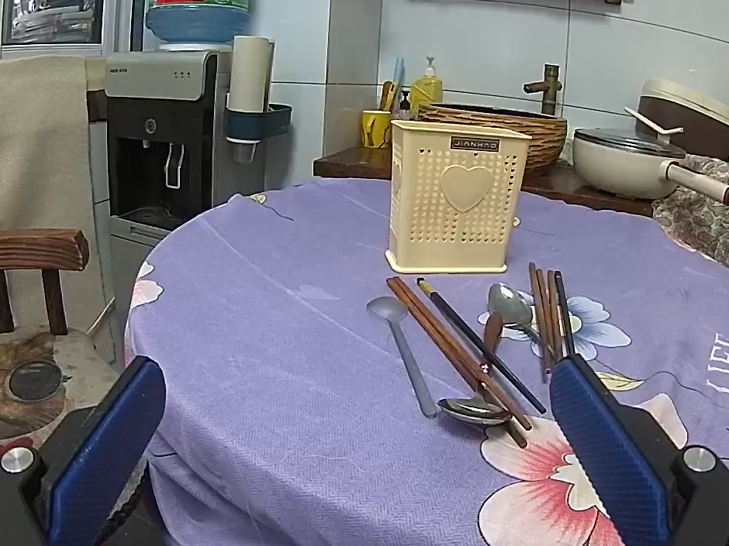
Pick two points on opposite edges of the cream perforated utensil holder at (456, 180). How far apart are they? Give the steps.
Physical size ≈ 13.7 cm
Edge pixels: (391, 196), (516, 201)
Size in pixels = √((516 - 391)² + (201 - 196)²) = 125 px
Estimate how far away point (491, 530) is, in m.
0.193
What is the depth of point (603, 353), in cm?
35.1
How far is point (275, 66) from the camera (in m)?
1.173
